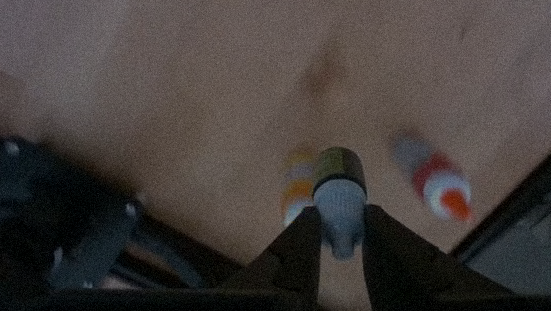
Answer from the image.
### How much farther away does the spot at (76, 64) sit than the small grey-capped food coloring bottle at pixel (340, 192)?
191 mm

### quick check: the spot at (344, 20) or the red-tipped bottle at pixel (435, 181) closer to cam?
the red-tipped bottle at pixel (435, 181)

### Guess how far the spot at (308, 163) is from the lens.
303 mm

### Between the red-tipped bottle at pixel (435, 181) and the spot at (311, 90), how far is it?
126 mm

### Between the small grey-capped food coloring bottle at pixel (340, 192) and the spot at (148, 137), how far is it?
250 mm

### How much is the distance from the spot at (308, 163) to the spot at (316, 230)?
219 mm

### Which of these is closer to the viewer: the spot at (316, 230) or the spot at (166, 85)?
the spot at (316, 230)

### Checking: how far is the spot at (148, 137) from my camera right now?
311 mm

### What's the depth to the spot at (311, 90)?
287 mm

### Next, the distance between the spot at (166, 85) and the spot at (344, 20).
157 mm

